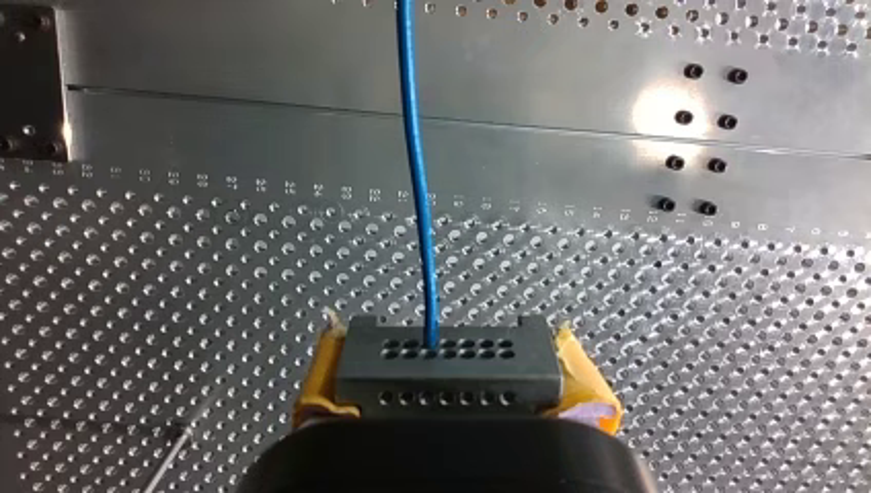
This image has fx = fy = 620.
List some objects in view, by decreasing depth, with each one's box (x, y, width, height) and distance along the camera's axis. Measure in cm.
black bolt: [43, 142, 23, 14], 42.1 cm
black bolt: [0, 138, 18, 14], 41.9 cm
black bolt: [727, 68, 21, 16], 41.3 cm
black metal plate: [0, 4, 68, 158], 41.1 cm
black bolt: [27, 14, 26, 17], 39.5 cm

